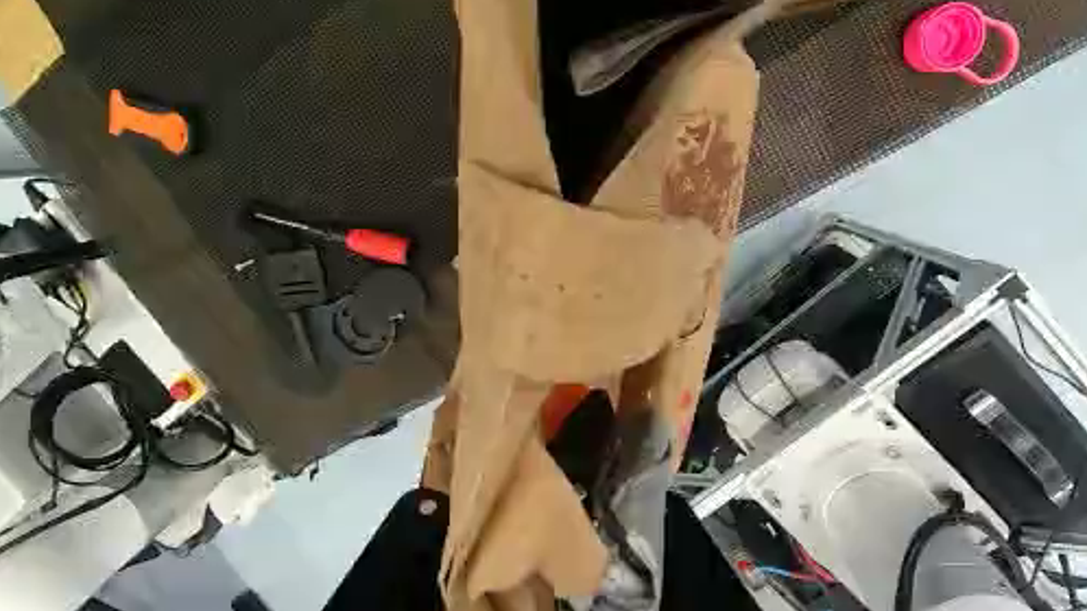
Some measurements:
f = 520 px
Measure the bright pink cap to the red-handled screwdriver, straight line.
=> About 511 millimetres.
what depth is the red-handled screwdriver at
=> About 505 millimetres from the camera.
I need the length of the bright pink cap.
=> I make the bright pink cap about 91 millimetres.
